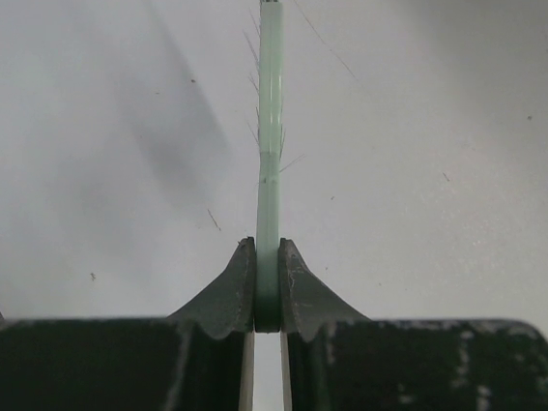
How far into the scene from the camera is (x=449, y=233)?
37.5 centimetres

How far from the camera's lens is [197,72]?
38.9 cm

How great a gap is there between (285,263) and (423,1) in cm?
37.9

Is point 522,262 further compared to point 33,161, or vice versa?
point 33,161

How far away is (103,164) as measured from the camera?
392mm

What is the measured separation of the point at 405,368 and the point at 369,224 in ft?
1.173

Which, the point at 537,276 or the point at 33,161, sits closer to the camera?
the point at 537,276

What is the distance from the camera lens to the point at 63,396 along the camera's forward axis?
0.030 metres

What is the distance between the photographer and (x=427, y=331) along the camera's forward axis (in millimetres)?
33

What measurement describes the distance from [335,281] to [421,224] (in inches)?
4.10

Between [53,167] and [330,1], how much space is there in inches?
13.31

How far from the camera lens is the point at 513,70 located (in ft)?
1.223

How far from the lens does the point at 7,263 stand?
395mm

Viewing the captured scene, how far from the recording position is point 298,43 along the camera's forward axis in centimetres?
38.4

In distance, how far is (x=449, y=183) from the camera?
37.5 centimetres

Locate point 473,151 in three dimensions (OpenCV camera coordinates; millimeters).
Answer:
(202, -55, 374)

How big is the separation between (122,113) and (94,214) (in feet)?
0.358

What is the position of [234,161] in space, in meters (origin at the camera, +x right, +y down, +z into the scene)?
(-0.040, -0.044, 0.386)

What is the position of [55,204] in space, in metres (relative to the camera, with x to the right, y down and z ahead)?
(-0.229, -0.001, 0.393)

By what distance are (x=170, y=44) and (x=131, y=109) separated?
79 millimetres
